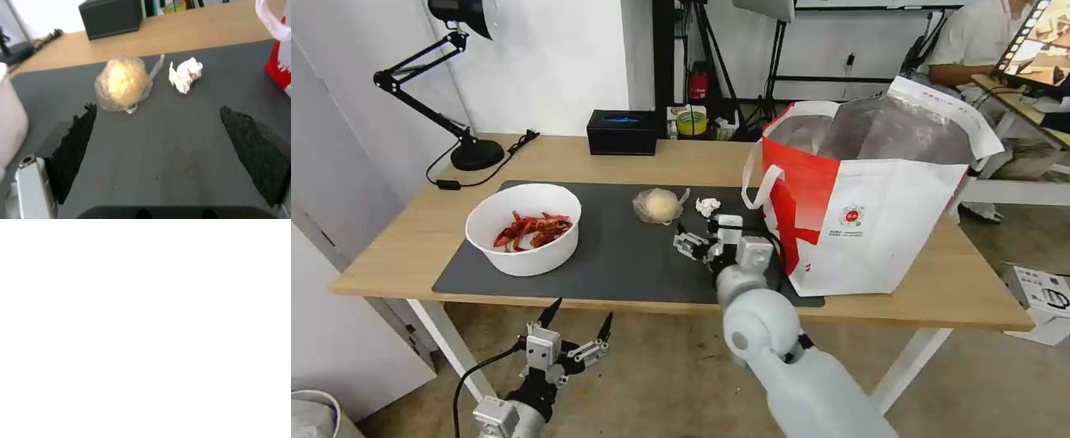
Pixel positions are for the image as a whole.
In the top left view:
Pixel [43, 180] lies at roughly 6.5 centimetres from the camera.
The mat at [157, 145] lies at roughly 22.5 centimetres from the camera.
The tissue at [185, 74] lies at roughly 27.6 centimetres from the camera.
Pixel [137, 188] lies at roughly 19.3 centimetres from the camera.
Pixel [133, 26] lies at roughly 52.3 centimetres from the camera.
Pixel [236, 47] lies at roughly 34.3 centimetres from the camera.
